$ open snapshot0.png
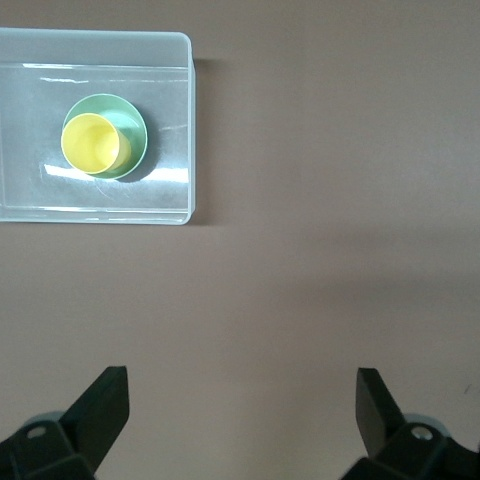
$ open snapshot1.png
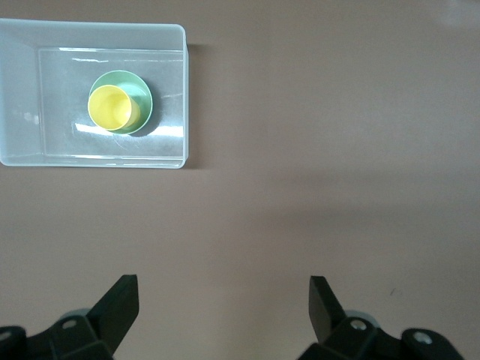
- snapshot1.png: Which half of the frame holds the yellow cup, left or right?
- Left.
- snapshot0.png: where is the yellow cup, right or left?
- Left.
